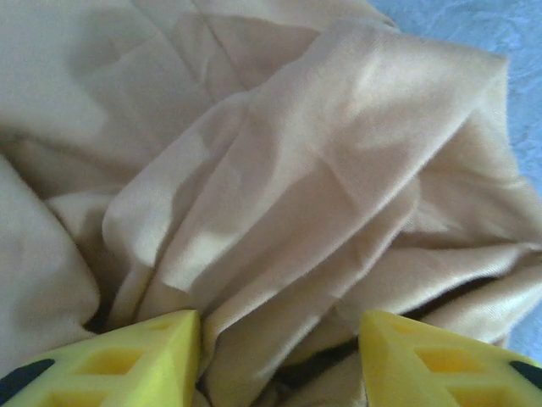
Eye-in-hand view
Estimate depth: point (102, 283). Reply in plain English.
Its depth is about 8.4 centimeters.

Estimate depth: the inside-out t-shirt near (296, 170). Reply in plain English.
Its depth is about 7.6 centimeters.

Estimate depth: point (316, 85). Reply in plain English.
Its depth is about 7.0 centimeters.

Estimate depth: point (211, 389). Reply in plain English.
Its depth is about 8.6 centimeters.

Estimate depth: point (519, 85). Reply in plain English.
Its depth is about 11.4 centimeters.

Estimate depth: point (226, 331). Reply in plain English.
Its depth is about 8.6 centimeters.

